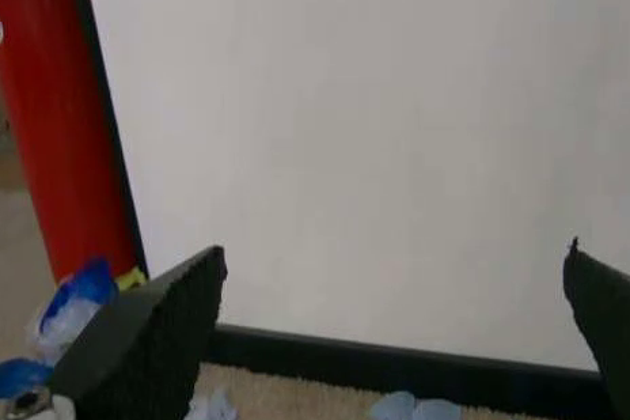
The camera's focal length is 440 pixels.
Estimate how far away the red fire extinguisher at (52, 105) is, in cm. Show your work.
Physical size ≈ 11.3 cm
Edge pixels: (9, 118), (101, 91)
Apparent size = √((101 − 9)² + (118 − 91)²) = 96 px
Distance = focal length × physical size / apparent size = 440 × 11.3 / 96 = 51.8 cm
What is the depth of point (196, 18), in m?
0.47
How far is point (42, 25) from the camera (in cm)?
50.4
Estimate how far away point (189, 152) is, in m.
0.53
